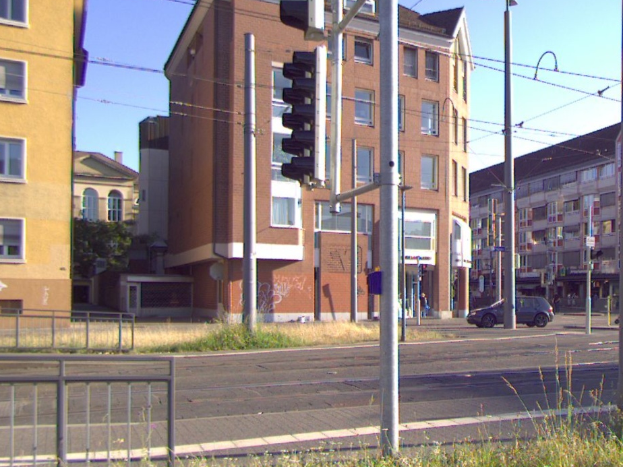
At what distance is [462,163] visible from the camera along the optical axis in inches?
1767

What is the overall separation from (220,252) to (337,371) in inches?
975

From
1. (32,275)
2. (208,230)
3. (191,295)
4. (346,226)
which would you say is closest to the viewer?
(32,275)

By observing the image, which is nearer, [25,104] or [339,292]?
[25,104]

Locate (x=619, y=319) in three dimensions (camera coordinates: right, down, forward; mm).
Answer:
(2743, 723, 5544)

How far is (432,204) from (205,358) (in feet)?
93.4

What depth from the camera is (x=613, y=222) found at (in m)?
5.65

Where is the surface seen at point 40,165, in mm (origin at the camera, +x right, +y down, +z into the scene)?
(-11663, -2793, 32008)

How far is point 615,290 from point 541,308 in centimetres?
2557

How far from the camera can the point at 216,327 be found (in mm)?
18515

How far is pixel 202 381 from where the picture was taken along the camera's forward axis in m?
10.7

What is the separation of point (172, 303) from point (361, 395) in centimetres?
3718

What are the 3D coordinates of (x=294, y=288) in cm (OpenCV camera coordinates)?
(-86, 292, 3712)

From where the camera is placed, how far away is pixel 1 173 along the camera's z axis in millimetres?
31406

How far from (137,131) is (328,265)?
47.8 metres

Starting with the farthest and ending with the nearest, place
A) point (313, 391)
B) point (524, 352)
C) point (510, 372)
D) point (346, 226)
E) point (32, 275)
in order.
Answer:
point (346, 226), point (32, 275), point (524, 352), point (510, 372), point (313, 391)

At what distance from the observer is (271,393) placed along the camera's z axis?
365 inches

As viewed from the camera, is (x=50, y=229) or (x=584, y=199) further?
(x=584, y=199)

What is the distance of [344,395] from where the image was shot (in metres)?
8.96

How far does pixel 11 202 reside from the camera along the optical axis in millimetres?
31507

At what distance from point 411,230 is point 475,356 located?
2594cm

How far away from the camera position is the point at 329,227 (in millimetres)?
38191

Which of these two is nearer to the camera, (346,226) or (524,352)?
(524,352)
